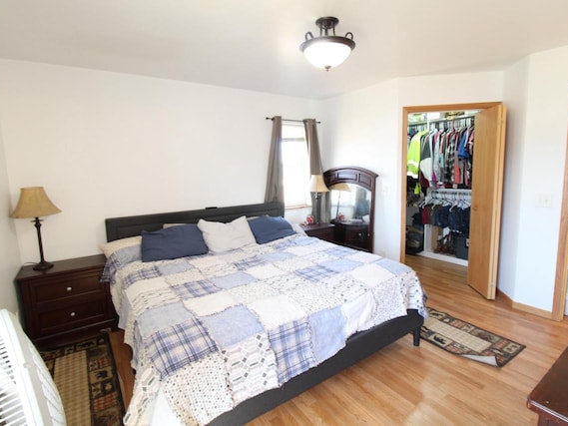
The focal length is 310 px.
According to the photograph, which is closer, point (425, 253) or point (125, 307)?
point (125, 307)

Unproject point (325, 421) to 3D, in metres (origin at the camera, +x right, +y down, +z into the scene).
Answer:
(0.25, 1.22, 1.80)

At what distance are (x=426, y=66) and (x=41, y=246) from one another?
3928 mm

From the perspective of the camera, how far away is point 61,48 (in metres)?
2.48

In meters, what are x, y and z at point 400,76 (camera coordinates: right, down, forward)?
(1.29, -1.51, 3.36)

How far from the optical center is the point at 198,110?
3544 mm

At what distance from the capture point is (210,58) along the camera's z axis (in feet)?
8.98

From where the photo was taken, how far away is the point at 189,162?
354 cm

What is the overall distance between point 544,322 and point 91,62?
4691 mm

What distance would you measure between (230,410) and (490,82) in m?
3.83

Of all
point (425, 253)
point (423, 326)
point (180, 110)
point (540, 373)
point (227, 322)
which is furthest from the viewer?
point (425, 253)

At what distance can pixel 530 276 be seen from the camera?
2.89 metres

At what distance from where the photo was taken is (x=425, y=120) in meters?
4.63

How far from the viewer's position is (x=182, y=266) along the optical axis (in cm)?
268

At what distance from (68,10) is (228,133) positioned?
1.98 m

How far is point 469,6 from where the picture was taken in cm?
187

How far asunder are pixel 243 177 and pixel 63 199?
6.07ft

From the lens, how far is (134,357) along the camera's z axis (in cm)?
177

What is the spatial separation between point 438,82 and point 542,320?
8.51 ft

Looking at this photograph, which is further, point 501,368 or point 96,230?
point 96,230

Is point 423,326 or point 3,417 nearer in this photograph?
point 3,417

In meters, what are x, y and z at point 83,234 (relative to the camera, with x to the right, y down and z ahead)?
(-1.94, 0.21, 3.06)

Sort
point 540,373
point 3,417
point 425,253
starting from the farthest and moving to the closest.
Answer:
point 425,253 → point 540,373 → point 3,417
